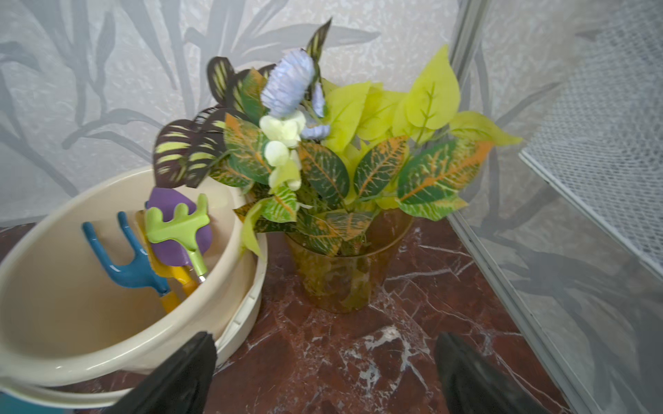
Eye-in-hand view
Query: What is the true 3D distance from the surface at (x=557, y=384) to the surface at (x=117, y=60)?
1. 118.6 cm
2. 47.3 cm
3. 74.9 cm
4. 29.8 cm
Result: 3.
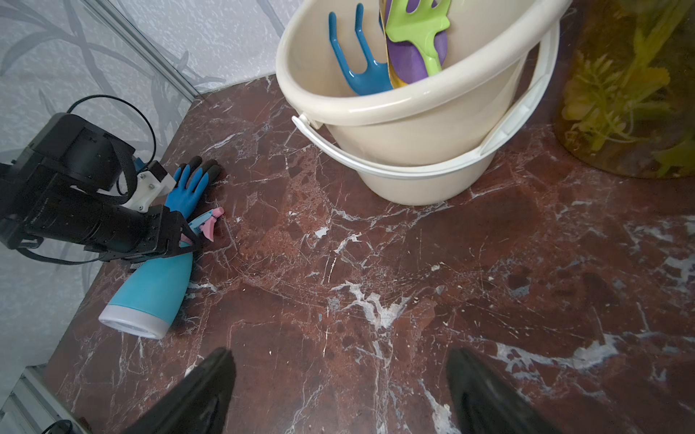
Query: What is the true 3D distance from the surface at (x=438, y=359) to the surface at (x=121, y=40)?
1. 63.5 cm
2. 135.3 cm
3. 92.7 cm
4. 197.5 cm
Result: 3.
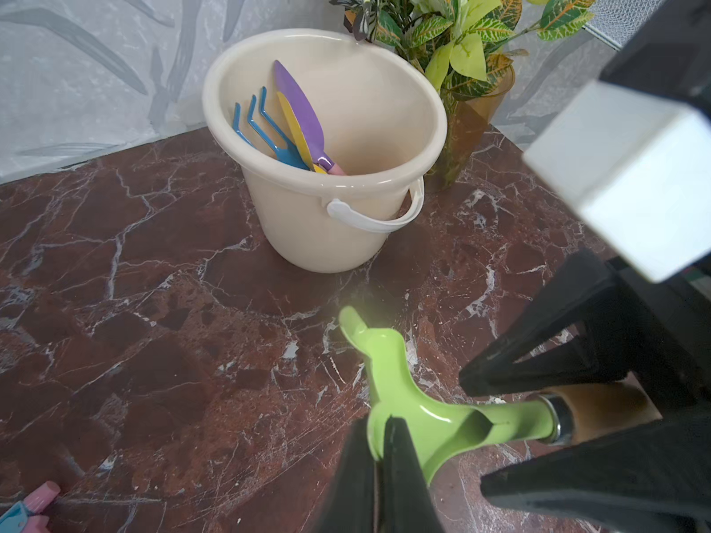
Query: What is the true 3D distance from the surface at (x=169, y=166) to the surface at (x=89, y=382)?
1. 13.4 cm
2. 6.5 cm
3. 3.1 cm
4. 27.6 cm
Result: 4.
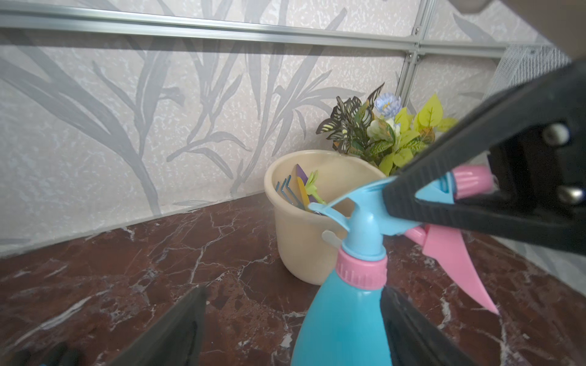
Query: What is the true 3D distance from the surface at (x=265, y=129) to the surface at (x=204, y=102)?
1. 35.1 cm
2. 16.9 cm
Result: 2.
